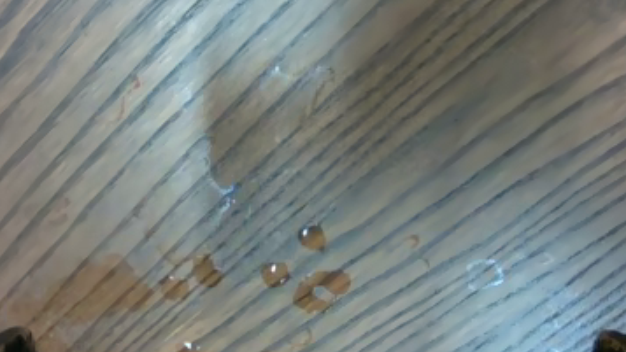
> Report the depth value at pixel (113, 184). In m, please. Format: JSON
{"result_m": 0.191}
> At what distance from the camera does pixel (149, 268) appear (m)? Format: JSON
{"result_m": 0.200}
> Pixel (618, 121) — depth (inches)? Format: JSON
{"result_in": 6.9}
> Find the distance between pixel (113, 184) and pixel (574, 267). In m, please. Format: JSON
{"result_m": 0.157}
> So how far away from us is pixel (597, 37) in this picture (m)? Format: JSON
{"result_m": 0.168}
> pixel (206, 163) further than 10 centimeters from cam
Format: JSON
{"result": true}
